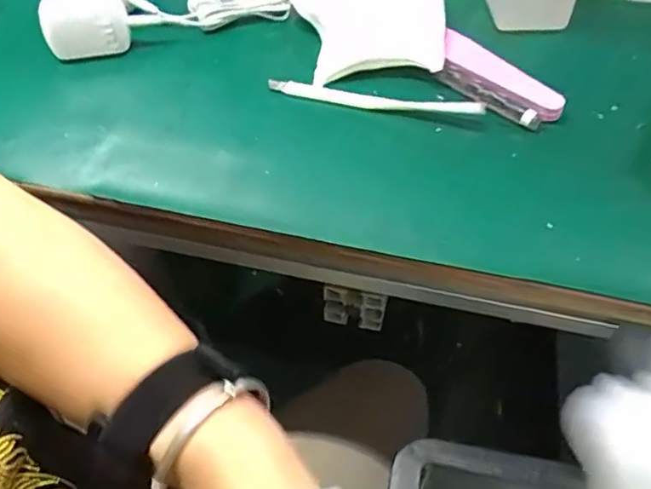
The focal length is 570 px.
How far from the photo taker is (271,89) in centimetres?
40.6

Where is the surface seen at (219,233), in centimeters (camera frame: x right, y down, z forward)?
(-6.3, -0.6, 33.8)

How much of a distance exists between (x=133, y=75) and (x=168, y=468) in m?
0.319

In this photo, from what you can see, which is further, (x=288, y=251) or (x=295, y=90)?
(x=295, y=90)

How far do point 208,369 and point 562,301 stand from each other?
0.200 metres

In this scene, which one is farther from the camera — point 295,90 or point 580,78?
point 580,78

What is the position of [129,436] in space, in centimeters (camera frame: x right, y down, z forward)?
(-8.1, 8.0, 23.3)

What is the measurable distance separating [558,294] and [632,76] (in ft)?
0.914

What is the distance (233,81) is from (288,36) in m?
0.053

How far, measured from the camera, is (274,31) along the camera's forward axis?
433mm

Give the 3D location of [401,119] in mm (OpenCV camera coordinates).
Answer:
(50, -83, 384)

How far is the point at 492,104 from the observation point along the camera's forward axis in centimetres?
38.2

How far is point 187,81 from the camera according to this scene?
0.434 meters

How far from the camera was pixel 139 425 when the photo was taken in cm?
23.4

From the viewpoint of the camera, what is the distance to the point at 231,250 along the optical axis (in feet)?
1.185

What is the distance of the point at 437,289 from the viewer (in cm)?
34.4

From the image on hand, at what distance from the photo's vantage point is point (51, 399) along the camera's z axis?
0.250 m

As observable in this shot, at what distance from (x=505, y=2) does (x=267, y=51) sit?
0.359 metres

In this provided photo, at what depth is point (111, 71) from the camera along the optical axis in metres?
0.443

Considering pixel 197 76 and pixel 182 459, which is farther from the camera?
pixel 197 76

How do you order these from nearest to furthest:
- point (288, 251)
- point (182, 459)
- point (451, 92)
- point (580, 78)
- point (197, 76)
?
point (182, 459) → point (288, 251) → point (451, 92) → point (197, 76) → point (580, 78)

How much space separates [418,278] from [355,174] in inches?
4.80

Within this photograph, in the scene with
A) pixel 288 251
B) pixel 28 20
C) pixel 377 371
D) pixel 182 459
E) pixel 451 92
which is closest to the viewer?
pixel 182 459
